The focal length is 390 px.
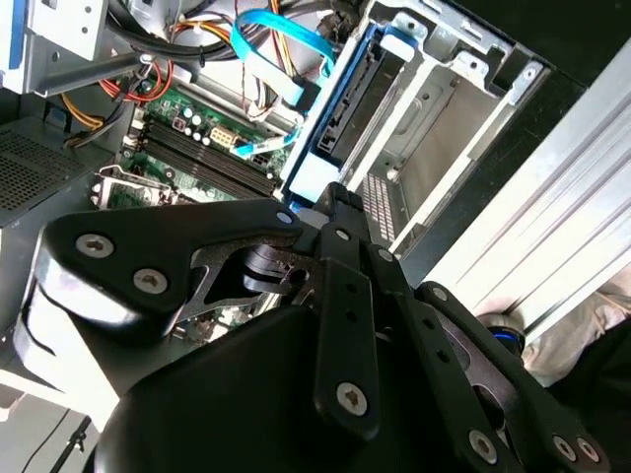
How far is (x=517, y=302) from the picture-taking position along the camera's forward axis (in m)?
0.454

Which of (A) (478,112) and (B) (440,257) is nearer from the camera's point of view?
(B) (440,257)

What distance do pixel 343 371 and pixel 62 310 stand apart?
1.98 inches

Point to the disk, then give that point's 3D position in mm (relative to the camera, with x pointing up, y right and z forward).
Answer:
(340, 112), at (66, 14, 212)

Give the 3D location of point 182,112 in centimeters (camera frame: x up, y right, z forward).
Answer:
(11.2, -12.0, 35.6)

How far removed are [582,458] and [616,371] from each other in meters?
0.746

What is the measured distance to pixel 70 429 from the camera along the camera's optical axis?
4.330 feet

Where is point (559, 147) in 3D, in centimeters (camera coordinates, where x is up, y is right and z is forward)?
(8.1, 22.8, 35.9)

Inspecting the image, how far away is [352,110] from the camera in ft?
0.686

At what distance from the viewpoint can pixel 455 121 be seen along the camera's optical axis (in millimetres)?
296

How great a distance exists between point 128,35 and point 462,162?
22.0 cm

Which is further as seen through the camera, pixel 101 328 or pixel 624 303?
pixel 624 303

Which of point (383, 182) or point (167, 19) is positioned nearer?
point (167, 19)

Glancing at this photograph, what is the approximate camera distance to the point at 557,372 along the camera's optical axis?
731 mm

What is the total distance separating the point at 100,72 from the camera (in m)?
0.269

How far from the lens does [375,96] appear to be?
8.06 inches

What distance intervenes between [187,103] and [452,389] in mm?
345

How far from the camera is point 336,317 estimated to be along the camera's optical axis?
0.081 metres
